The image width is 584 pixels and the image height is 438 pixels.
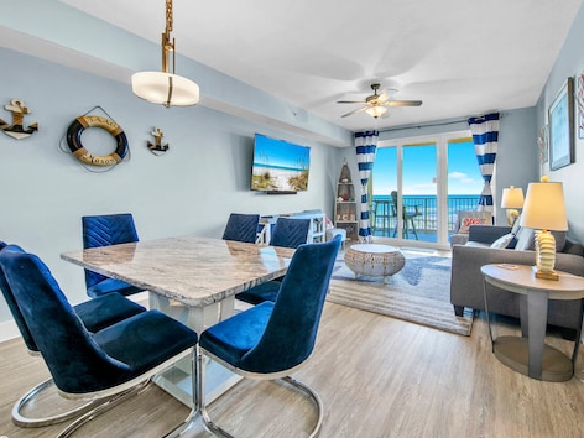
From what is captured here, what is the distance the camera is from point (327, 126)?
16.9 ft

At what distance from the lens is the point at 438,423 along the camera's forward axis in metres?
1.38

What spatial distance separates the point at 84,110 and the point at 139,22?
943 mm

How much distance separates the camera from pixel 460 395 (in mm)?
1551

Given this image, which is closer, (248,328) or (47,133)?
(248,328)

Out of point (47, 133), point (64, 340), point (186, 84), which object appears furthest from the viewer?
point (47, 133)

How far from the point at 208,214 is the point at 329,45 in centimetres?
246

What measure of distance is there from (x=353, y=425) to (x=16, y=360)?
228 centimetres

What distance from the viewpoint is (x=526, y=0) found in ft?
5.97

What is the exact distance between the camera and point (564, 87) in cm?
217

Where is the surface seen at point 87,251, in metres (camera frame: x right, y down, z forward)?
(-1.34, 0.20, 2.01)

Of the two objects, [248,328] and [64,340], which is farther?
[248,328]

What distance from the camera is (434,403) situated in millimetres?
1507

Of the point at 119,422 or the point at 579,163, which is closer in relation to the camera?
the point at 119,422

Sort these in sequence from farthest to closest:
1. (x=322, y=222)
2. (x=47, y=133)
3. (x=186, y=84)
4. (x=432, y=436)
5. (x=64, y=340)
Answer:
(x=322, y=222), (x=47, y=133), (x=186, y=84), (x=432, y=436), (x=64, y=340)

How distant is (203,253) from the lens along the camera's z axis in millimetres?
1912

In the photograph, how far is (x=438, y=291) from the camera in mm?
3049

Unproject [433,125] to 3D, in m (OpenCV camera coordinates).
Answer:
(2.78, -1.83, 5.14)

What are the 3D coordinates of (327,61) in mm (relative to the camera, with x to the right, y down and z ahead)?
(388, -1668, 2840)

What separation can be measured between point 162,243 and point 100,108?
1532 millimetres

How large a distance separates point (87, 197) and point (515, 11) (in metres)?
3.94

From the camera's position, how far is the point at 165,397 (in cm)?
171

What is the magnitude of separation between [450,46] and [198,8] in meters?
2.24
